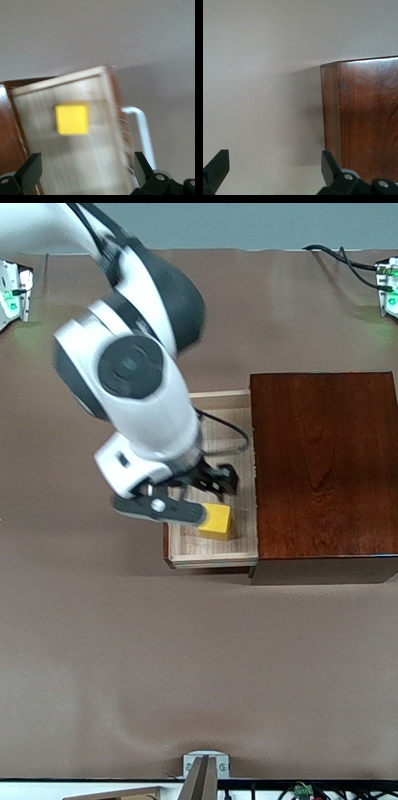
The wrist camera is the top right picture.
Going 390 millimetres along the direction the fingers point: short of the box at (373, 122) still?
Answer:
no
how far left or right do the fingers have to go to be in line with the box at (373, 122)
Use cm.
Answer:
23.7 to the right
